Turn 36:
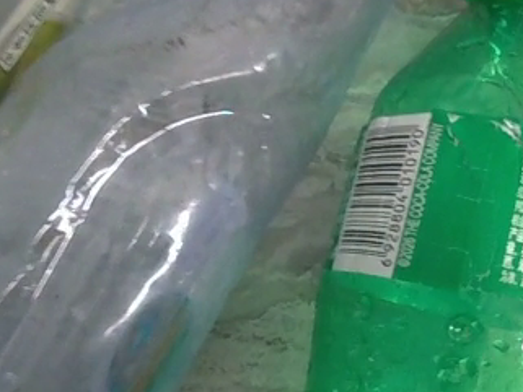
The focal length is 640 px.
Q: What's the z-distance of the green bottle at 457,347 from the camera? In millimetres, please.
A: ~103mm
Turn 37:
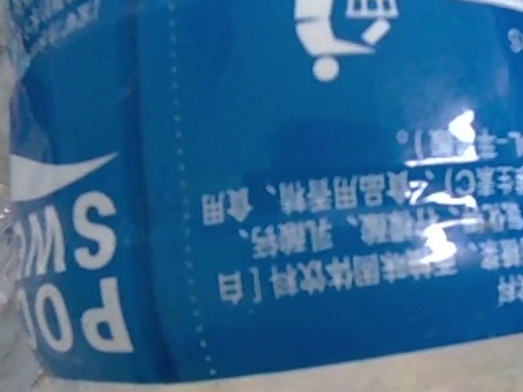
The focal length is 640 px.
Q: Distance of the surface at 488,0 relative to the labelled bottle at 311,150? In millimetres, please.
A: ~23mm
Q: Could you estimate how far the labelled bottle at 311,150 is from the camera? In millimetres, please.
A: ~55mm
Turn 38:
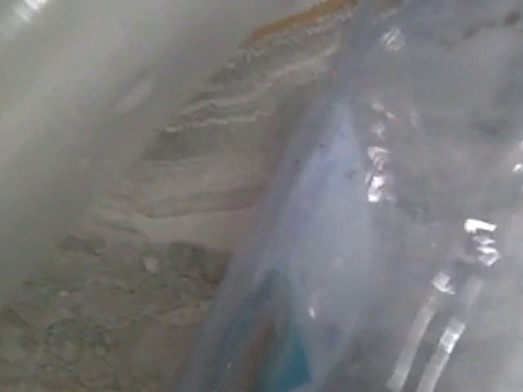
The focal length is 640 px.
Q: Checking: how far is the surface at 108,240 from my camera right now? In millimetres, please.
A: ~110mm
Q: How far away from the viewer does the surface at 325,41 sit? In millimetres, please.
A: ~117mm
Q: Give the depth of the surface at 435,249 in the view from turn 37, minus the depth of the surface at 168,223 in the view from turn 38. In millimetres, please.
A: -56mm
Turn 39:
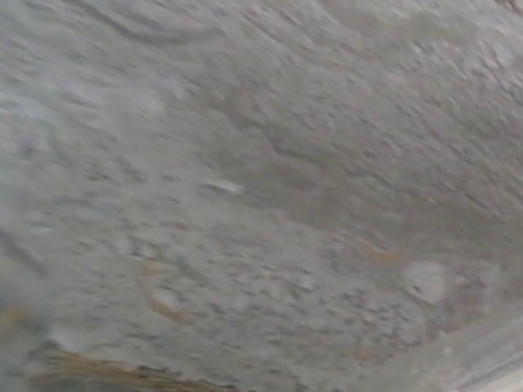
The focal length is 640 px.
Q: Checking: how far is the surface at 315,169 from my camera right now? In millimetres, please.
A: ~155mm
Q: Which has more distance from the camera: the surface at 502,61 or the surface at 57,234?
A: the surface at 502,61
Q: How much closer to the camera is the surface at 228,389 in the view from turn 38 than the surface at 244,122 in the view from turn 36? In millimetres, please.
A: 28mm
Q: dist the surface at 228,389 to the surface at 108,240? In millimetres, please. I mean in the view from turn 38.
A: ~34mm
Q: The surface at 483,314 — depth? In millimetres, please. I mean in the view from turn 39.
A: ~151mm
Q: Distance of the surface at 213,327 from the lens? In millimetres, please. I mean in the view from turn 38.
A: ~101mm
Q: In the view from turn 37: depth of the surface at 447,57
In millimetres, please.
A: ~58mm
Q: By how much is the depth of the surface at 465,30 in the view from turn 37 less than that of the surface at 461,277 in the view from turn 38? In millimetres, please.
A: 40mm
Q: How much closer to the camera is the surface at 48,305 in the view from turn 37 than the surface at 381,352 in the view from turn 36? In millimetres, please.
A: 41mm
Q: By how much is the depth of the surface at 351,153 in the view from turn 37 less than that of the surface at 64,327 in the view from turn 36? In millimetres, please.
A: 57mm
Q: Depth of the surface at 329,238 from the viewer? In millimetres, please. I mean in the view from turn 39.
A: ~151mm
